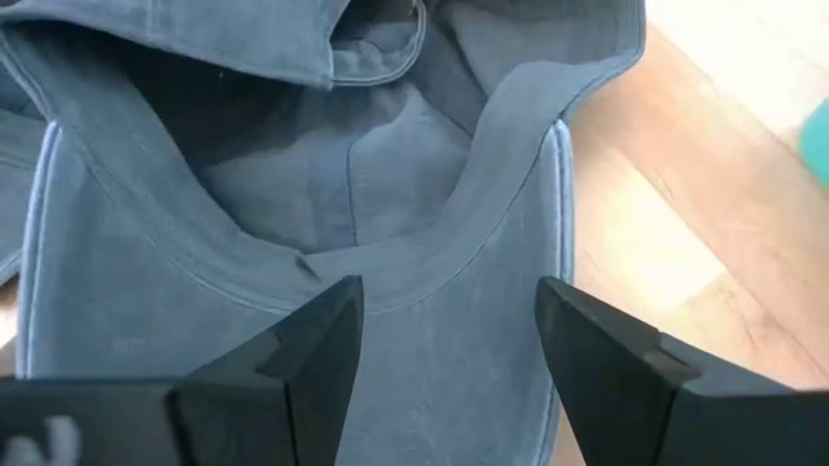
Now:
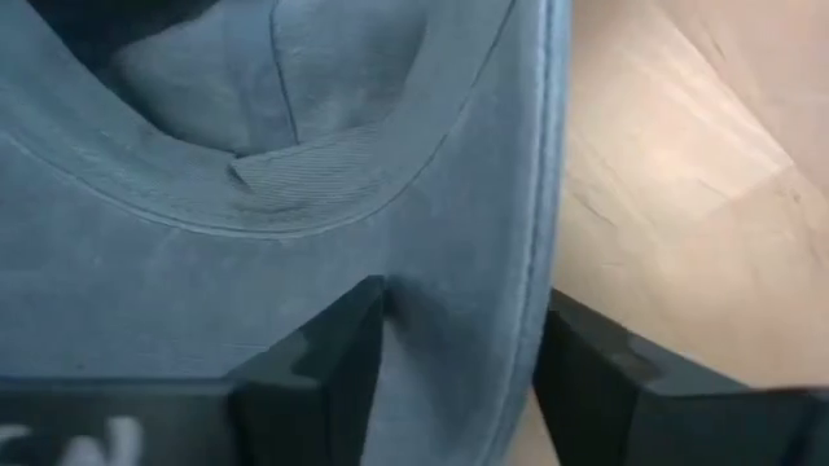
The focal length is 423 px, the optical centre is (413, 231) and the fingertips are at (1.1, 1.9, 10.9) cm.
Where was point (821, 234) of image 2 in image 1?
[754, 324]
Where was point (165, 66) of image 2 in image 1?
[253, 183]
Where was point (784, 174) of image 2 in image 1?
[722, 278]
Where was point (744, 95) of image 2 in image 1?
[690, 222]
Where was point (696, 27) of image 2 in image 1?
[651, 172]
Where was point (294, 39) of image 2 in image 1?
[362, 169]
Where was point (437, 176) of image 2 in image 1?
[476, 274]
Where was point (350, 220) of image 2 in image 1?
[400, 306]
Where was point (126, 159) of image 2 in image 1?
[218, 251]
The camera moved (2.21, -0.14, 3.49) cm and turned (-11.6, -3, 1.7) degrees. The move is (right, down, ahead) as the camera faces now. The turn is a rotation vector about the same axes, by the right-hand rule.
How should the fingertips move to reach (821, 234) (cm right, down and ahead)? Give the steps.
In image 1: (754, 324)
Lens distortion: small
Corrected for the turn = (754, 324) rotated by (11.6, 3, -1.7) degrees = (786, 228)
Disparity in x = 786 - 821 = -35 px
Pixels from centre = 786 - 413 = 373 px
Depth = (focal length * move right - pixels from centre * move ahead) / disparity = (423 * 2.21 - 373 * 3.49) / (-35) = (934.83 - 1301.77) / (-35) = -366.94 / (-35) = 10.5 cm
Right of the camera: about 10.3 cm
Down from the camera: about 0.1 cm
Offset = (right, down, depth) - fingertips = (10.3, 0.1, 10.5) - (1.1, 1.9, 10.9) = (9.2, -1.8, -0.4) cm
Would the fingertips close on that exact spot? no
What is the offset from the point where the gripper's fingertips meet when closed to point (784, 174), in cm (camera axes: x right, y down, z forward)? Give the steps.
In image 1: (722, 278)
Lens distortion: small
Corrected for the turn = (722, 278) rotated by (11.6, 3, -1.7) degrees = (757, 182)
Disparity in x = 757 - 784 = -27 px
Pixels from centre = 757 - 413 = 344 px
Depth = (focal length * move right - pixels from centre * move ahead) / disparity = (423 * 2.21 - 344 * 3.49) / (-27) = (934.83 - 1200.56) / (-27) = -265.73 / (-27) = 9.8 cm
Right of the camera = (x - centre x) * depth / focal length = (784 - 413) * 9.8 / 423 = 8.6 cm
Down from the camera = (y - centre y) * depth / focal length = (174 - 231) * 9.8 / 423 = -1.3 cm
Offset = (right, down, depth) - fingertips = (8.6, -1.3, 9.8) - (1.1, 1.9, 10.9) = (7.5, -3.2, -1.1) cm
Would the fingertips close on that exact spot? no
